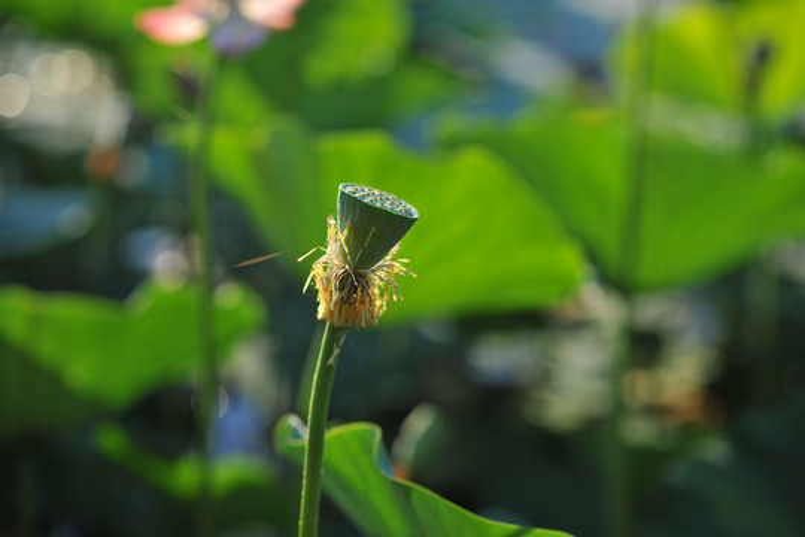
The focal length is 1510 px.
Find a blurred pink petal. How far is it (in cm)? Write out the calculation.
Pixel: (172, 24)
Endpoints: (134, 23), (206, 24)
Span in pixels = √((206 - 134)² + (24 - 23)²) = 72 px
True span ≈ 5.4 cm
Depth = focal length × true span / span in pixels = 1510 × 5.4 / 72 = 113.3 cm
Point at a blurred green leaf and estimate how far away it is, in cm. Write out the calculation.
Pixel: (447, 234)
Endpoints: (212, 154), (582, 273)
Span in pixels = √((582 - 212)² + (273 - 154)²) = 389 px
True span ≈ 36.4 cm
Depth = focal length × true span / span in pixels = 1510 × 36.4 / 389 = 141.3 cm
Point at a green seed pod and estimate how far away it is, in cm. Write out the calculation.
Pixel: (371, 224)
Endpoints: (365, 269), (376, 188)
Span in pixels = √((376 - 365)² + (269 - 188)²) = 82 px
True span ≈ 4.4 cm
Depth = focal length × true span / span in pixels = 1510 × 4.4 / 82 = 81.0 cm
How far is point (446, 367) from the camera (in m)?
1.986
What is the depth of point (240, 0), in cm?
114.2
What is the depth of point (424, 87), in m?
1.945
